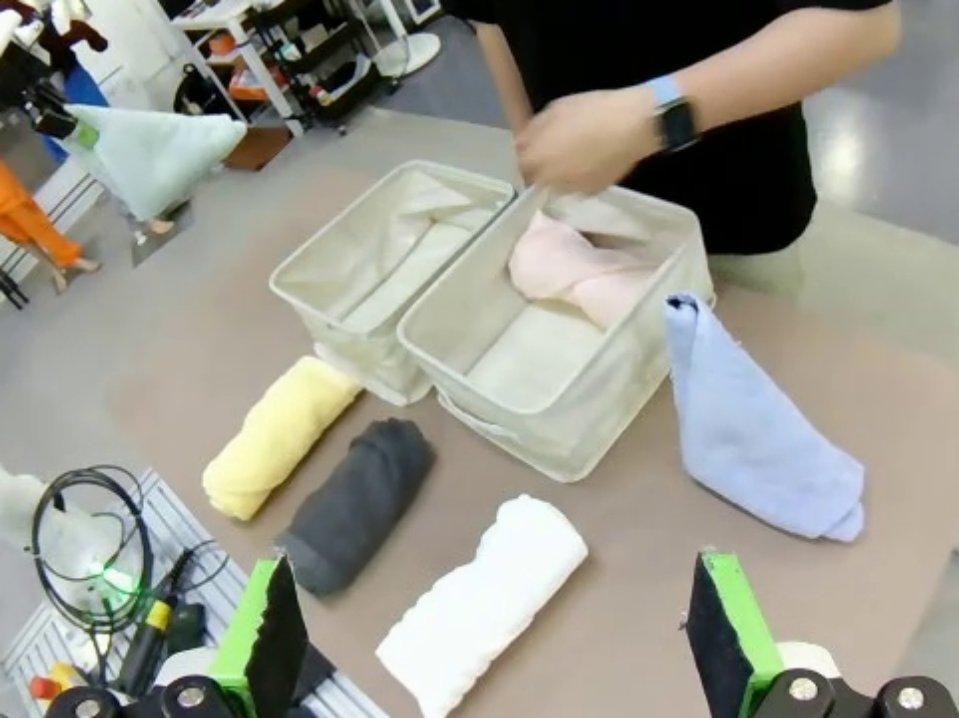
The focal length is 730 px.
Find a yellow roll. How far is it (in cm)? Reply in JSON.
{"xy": [306, 401], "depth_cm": 84.4}
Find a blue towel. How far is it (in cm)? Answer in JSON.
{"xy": [748, 443], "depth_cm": 59.6}
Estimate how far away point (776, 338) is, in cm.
75.1
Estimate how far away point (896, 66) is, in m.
2.31
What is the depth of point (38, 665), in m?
0.99
